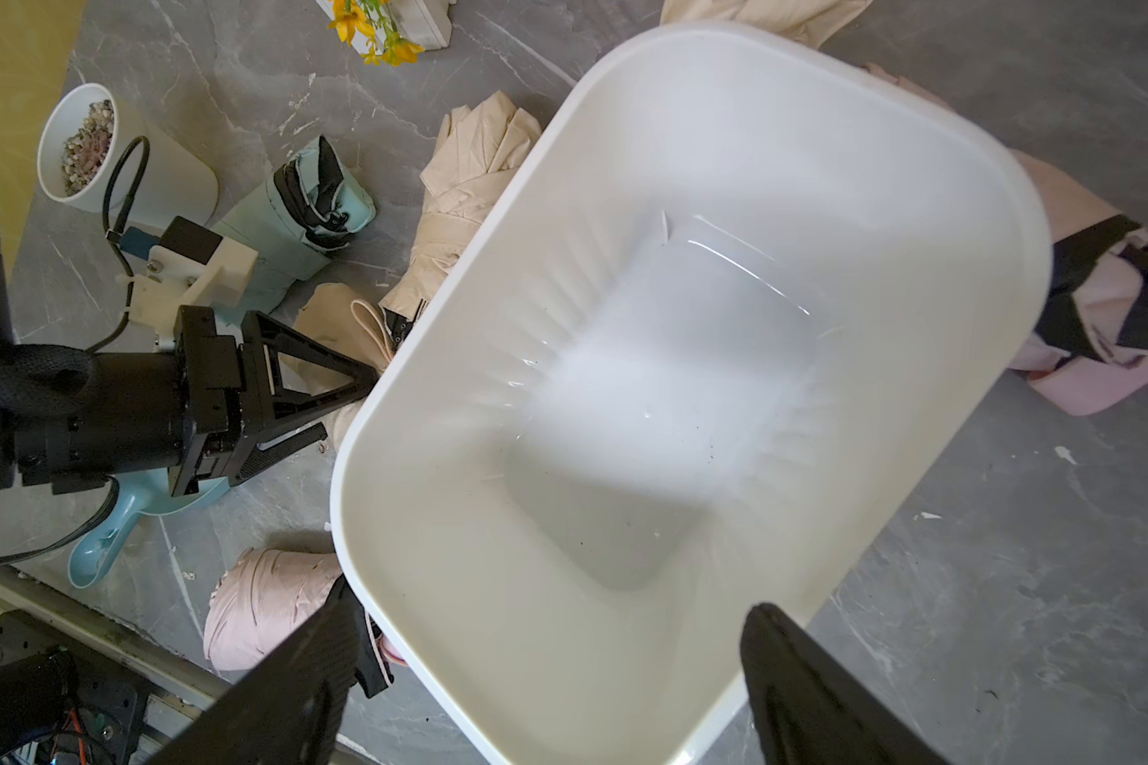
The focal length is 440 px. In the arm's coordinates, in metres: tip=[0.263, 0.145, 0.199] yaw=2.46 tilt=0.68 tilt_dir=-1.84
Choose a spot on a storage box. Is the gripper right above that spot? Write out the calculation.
Storage box: at (848, 153)
Going straight down, the gripper lands at: (635, 512)
Error right in the image ≈ 0.094 m
Error up in the image ≈ 0.139 m
Image right, in the arm's axes = (cos(yaw), sin(yaw)) = (cos(2.46), sin(2.46)) = (-0.777, 0.630)
Image up, in the arm's axes = (-sin(yaw), cos(yaw)) = (-0.630, -0.777)
Move = error right × image right + error up × image up = 0.094 × (-0.777, 0.630) + 0.139 × (-0.630, -0.777) = (-0.161, -0.049) m
New position = tip + move = (0.263, 0.145) + (-0.161, -0.049) = (0.102, 0.096) m
Distance to move = √((-0.161)² + (-0.049)²) = 0.168 m
Lined up (within 0.02 m)? 0.168 ≥ 0.02, so no
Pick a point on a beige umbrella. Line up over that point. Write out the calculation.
Beige umbrella: at (324, 313)
Going straight down, the gripper lands at: (635, 512)
Error right in the image ≈ -0.203 m
Error up in the image ≈ 0.121 m
Image right, in the arm's axes = (cos(yaw), sin(yaw)) = (cos(2.46), sin(2.46)) = (-0.777, 0.630)
Image up, in the arm's axes = (-sin(yaw), cos(yaw)) = (-0.630, -0.777)
Move = error right × image right + error up × image up = -0.203 × (-0.777, 0.630) + 0.121 × (-0.630, -0.777) = (0.082, -0.222) m
New position = tip + move = (0.263, 0.145) + (0.082, -0.222) = (0.345, -0.077) m
Distance to move = √(0.082² + (-0.222)²) = 0.237 m
Lined up to begin with (within 0.02 m)? 0.237 ≥ 0.02, so no
